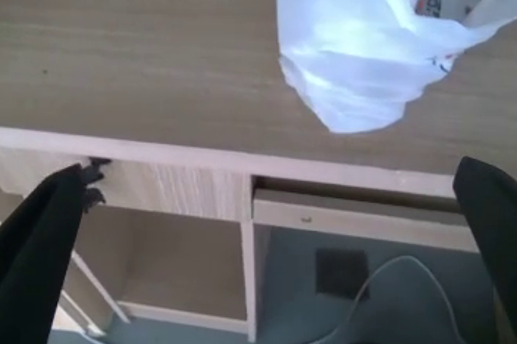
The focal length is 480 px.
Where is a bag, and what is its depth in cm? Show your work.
Pixel: (367, 50)
Edges: (278, 28), (498, 28)
Apparent span = 498 − 278 = 220 px
Actual span ≈ 15.4 cm
Depth = focal length × actual span / apparent span = 480 × 15.4 / 220 = 33.6 cm
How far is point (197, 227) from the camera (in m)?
1.05
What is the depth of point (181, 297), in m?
0.97
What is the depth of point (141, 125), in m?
0.42
